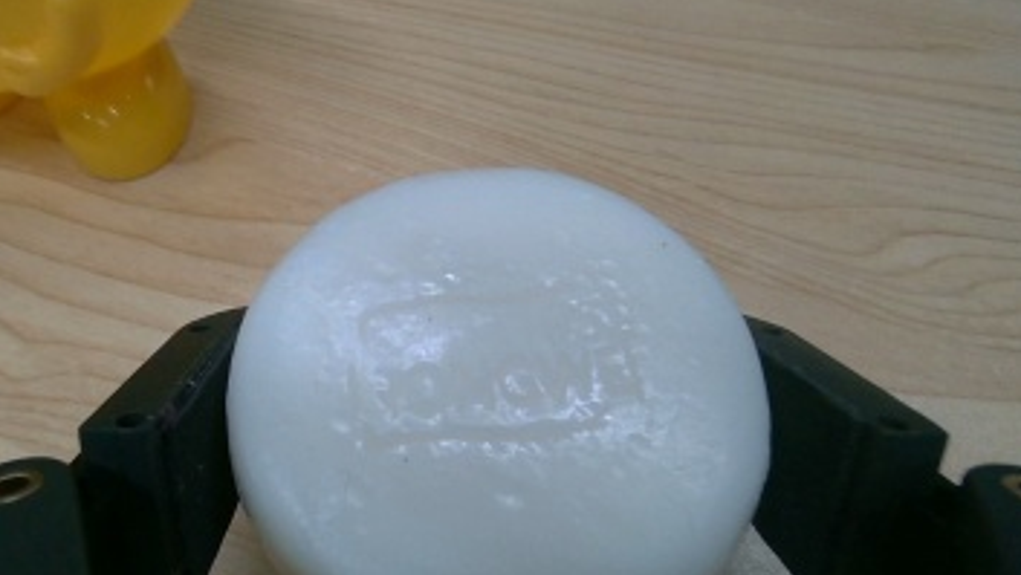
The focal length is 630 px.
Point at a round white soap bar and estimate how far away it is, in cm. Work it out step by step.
Pixel: (501, 414)
Opposite edges: (229, 421), (767, 421)
Apparent size = 767 − 229 = 538 px
Actual size ≈ 6.2 cm
Distance = focal length × actual size / apparent size = 630 × 6.2 / 538 = 7.3 cm
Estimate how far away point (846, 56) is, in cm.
16.4
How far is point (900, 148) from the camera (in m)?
0.147
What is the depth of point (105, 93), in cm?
13.7
